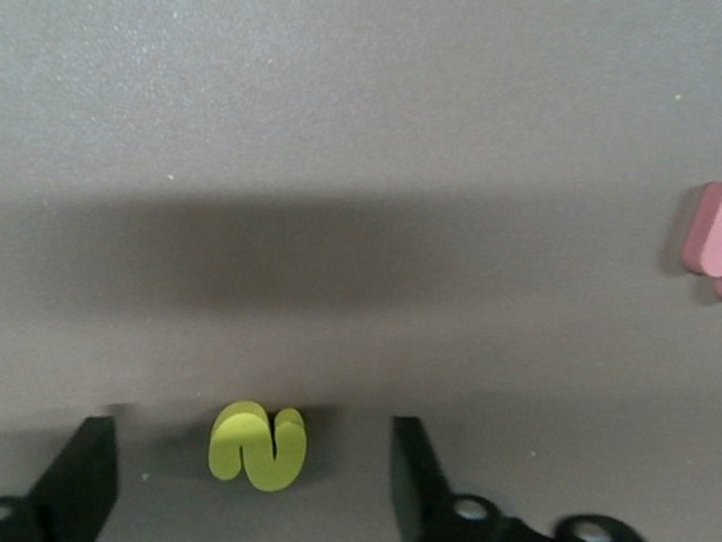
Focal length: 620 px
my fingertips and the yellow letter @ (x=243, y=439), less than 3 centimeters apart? Yes
